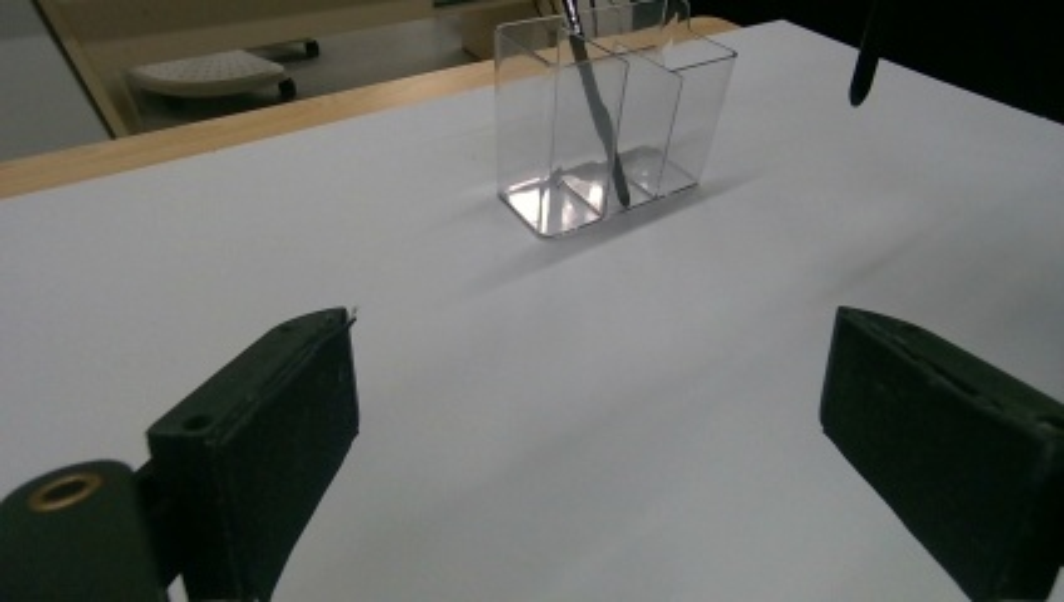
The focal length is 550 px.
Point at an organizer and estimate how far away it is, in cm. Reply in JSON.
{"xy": [611, 81], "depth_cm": 26.5}
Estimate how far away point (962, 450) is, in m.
0.067
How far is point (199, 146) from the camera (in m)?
0.416
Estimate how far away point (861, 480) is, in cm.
21.5
